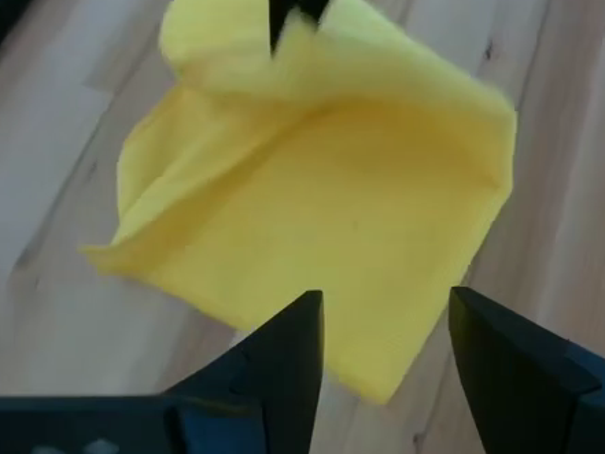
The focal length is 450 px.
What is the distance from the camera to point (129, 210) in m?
0.246

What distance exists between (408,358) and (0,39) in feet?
1.067

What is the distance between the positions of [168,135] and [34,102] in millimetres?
96

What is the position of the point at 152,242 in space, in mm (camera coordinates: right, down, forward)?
(-77, 8, 239)

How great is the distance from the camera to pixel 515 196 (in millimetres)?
216

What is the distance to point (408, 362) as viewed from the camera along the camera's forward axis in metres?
0.200

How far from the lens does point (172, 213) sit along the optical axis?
0.788 feet

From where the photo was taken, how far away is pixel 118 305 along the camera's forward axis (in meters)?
0.235

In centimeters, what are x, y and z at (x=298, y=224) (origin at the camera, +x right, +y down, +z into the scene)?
(-0.2, -0.1, 23.1)

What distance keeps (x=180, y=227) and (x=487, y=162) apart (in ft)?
0.534

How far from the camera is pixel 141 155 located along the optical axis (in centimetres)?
25.8

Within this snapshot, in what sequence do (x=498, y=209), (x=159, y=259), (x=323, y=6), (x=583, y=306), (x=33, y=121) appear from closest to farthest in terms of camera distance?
(x=323, y=6) → (x=583, y=306) → (x=498, y=209) → (x=159, y=259) → (x=33, y=121)

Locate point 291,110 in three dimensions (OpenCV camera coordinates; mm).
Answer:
(-5, -64, 245)

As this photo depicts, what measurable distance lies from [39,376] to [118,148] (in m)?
0.127

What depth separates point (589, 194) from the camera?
21.0cm

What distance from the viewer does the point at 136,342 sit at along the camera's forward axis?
0.745ft

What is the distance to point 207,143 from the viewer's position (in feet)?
0.816

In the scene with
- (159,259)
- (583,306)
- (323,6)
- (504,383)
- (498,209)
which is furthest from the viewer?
(159,259)

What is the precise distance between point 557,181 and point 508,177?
26 mm

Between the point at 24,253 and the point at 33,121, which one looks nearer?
the point at 24,253

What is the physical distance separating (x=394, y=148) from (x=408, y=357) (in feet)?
0.353

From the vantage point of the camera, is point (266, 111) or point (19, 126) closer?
point (266, 111)

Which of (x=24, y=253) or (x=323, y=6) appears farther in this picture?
(x=24, y=253)
